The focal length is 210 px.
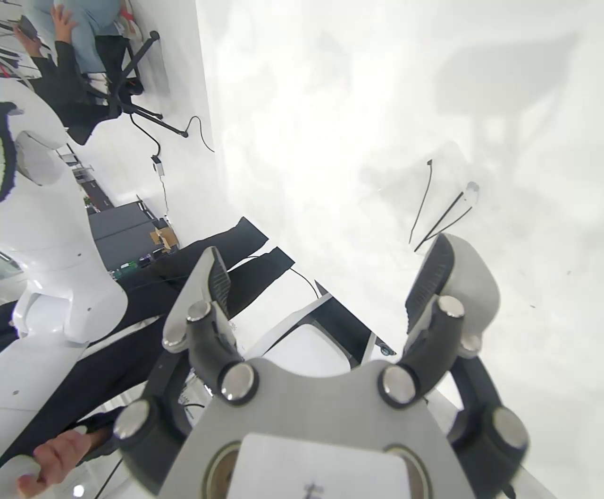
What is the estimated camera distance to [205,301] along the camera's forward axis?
0.274 feet

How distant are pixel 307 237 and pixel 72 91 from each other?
2103 mm

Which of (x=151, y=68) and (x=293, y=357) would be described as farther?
(x=151, y=68)

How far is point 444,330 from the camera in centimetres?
6.4

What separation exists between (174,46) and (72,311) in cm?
198.1

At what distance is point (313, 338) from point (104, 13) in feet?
8.143

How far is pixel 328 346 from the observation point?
0.440 metres

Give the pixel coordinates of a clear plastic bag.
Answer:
(465,162)

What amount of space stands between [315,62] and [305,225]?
0.736 ft

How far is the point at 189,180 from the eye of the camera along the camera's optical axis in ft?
8.188

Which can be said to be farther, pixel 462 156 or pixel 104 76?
pixel 104 76

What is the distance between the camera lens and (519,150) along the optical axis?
163 mm

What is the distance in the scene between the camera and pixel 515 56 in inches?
5.63

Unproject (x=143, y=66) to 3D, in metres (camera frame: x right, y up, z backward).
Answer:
(-1.630, 1.534, -1.939)

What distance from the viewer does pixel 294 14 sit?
22.1cm

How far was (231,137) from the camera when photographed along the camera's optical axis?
38.9 centimetres

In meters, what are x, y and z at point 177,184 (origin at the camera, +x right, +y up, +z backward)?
(-1.914, 0.655, -2.811)

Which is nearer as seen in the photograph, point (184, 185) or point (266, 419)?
point (266, 419)
